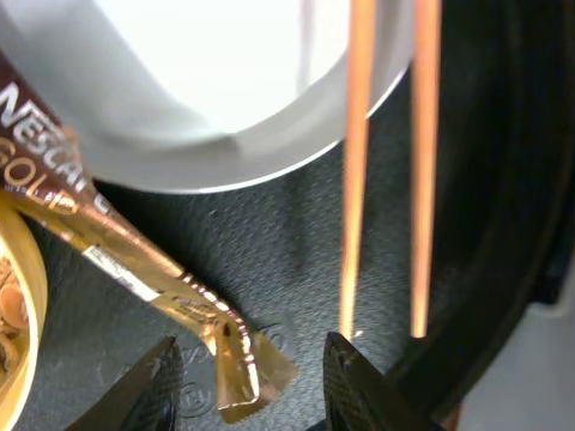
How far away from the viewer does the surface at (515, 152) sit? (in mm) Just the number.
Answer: 186
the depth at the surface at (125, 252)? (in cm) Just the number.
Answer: 12.1
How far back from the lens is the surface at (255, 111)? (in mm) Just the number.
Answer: 157
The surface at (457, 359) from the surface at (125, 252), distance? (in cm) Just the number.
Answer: 15.6
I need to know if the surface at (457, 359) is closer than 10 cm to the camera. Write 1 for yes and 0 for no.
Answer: 0
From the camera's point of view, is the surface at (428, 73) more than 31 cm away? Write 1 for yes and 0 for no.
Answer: 0
